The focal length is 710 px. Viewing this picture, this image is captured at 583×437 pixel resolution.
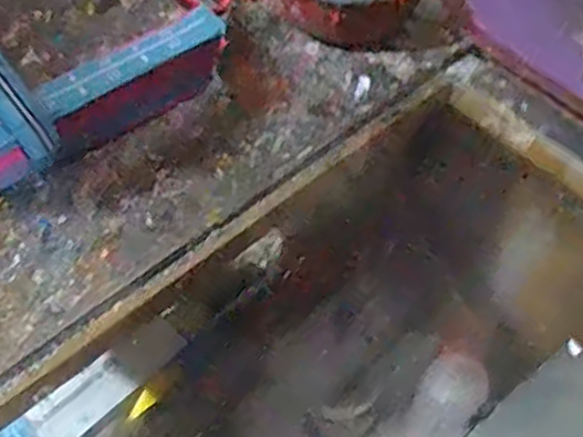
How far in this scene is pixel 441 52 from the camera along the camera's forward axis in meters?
0.698

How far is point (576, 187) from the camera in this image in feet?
2.087

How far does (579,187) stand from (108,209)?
40.5 cm

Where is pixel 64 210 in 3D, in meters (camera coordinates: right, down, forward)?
(-0.190, -0.006, 0.580)

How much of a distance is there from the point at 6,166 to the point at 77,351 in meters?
0.169

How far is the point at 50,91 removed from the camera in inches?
23.04

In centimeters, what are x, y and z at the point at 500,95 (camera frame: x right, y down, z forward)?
(19.0, -11.2, 67.1)

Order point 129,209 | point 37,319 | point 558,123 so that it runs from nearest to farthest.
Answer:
point 37,319 → point 129,209 → point 558,123

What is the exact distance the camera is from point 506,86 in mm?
674

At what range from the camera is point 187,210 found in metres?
0.586

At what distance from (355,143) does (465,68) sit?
139 mm

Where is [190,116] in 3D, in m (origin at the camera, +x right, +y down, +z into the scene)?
(-0.093, -0.092, 0.642)

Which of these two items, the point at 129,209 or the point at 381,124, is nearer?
the point at 129,209

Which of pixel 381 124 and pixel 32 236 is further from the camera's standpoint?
pixel 381 124

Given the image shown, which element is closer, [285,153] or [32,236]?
[32,236]

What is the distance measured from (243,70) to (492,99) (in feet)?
0.764

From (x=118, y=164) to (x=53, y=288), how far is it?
0.413 feet

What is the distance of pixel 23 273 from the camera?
1.788 feet

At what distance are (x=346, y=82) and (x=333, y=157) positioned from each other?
0.085m

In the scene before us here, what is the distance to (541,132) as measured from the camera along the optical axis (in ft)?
2.125

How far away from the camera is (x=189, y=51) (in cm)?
63.6

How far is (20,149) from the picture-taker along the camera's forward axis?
575 millimetres

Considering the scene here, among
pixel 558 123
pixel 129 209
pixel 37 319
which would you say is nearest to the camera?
pixel 37 319
